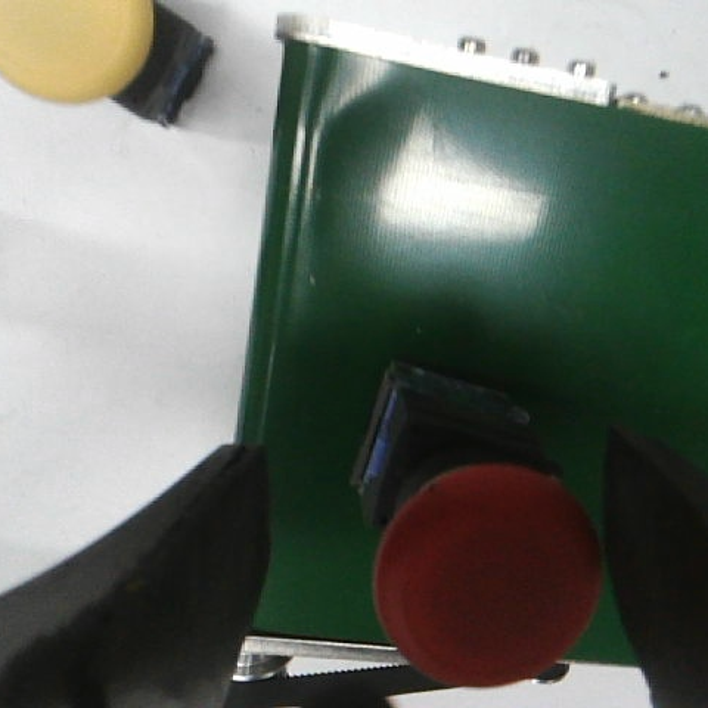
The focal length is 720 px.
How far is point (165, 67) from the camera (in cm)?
19.7
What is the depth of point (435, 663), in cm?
11.3
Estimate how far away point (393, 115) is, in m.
0.17
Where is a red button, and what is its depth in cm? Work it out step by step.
Pixel: (487, 564)
Edges: (375, 574), (601, 574)
Apparent span = 601 - 375 = 226 px
Physical span: about 3.6 cm
Depth = focal length * physical span / apparent span = 720 * 3.6 / 226 = 11.5 cm
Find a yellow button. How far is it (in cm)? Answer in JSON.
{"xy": [65, 50], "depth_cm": 15.9}
